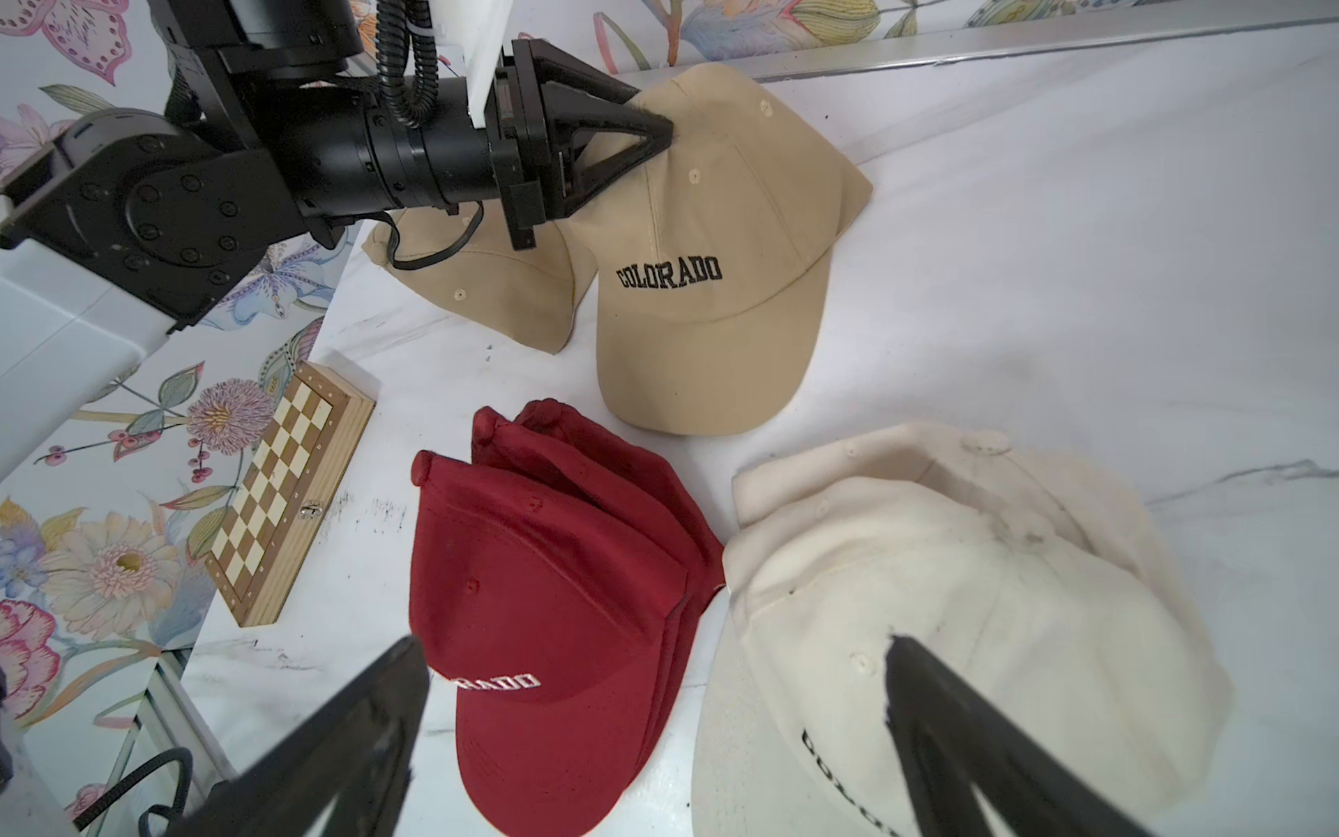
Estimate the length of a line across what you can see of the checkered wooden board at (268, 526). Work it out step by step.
Real size ≈ 24.3 cm
Edges: (229, 608), (337, 385)
Size in pixels = √((337 − 229)² + (608 − 385)²) = 248 px
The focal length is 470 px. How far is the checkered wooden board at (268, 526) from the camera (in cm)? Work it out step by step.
Depth = focal length × real size ÷ size in pixels = 470 × 24.3 ÷ 248 = 46.1 cm
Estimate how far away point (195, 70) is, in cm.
18.1
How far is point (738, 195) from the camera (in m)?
0.277
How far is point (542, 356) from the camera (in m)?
0.410
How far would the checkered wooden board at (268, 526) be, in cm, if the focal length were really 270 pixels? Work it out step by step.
Depth = focal length × real size ÷ size in pixels = 270 × 24.3 ÷ 248 = 26.5 cm
